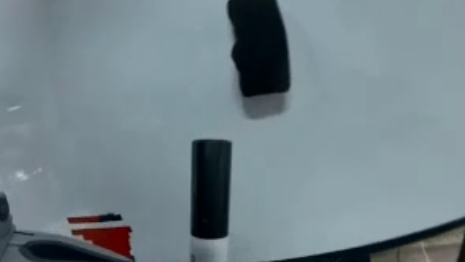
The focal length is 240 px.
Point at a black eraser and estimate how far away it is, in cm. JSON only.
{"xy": [256, 45], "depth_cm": 24.3}
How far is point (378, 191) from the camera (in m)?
0.304
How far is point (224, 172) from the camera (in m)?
0.107
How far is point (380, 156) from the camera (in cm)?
29.3
